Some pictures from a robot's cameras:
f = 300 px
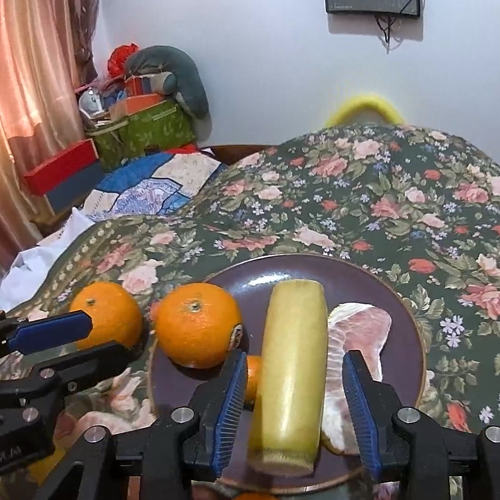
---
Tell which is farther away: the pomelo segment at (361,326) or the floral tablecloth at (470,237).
the floral tablecloth
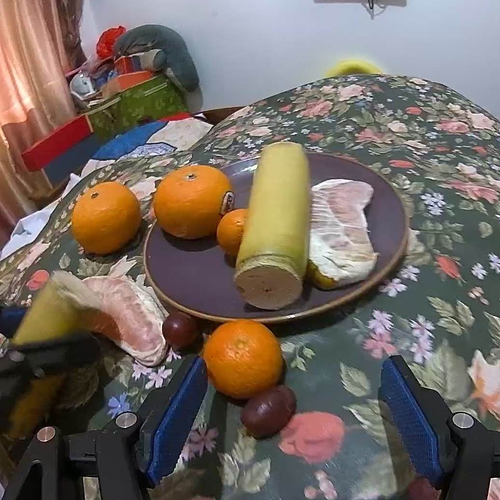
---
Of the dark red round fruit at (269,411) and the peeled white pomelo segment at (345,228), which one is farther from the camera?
the peeled white pomelo segment
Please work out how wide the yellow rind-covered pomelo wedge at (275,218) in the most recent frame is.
3.5 cm
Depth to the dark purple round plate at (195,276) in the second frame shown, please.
19.2 cm
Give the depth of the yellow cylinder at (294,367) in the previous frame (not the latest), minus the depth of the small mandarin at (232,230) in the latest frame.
-3.1 cm
